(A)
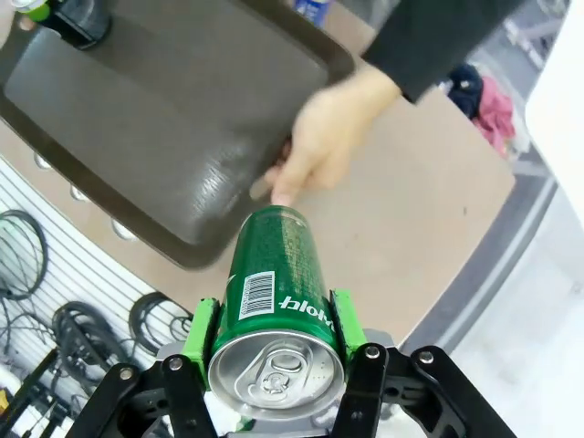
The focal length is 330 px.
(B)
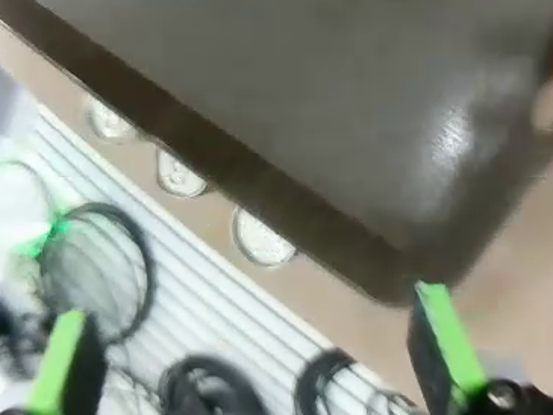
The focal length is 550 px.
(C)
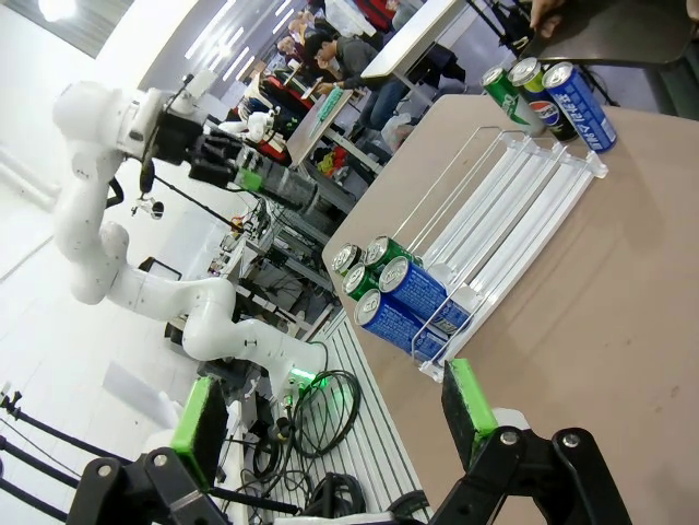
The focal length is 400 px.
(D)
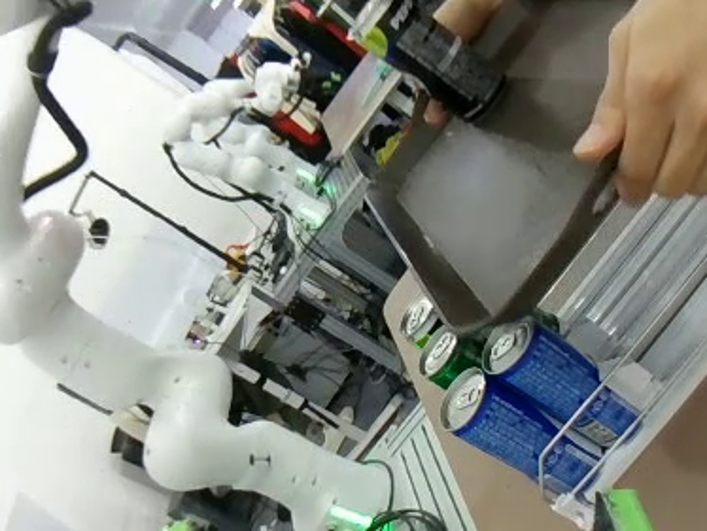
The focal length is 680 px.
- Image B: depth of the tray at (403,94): 31.1 centimeters
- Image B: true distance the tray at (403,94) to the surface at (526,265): 21.0 centimeters
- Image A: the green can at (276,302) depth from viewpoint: 11.8 centimeters
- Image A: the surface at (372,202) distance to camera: 55.9 centimeters
